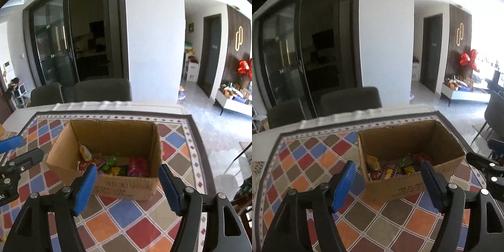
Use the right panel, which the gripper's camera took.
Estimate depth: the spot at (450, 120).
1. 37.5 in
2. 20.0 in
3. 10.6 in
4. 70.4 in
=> 4.
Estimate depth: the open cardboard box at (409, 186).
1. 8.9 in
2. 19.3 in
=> 1.
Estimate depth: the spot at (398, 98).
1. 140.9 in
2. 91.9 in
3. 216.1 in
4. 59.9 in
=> 4.
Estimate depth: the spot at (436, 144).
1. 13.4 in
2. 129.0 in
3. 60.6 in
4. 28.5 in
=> 1.
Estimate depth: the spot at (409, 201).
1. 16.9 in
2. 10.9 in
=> 2.
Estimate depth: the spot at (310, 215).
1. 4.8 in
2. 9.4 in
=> 2.
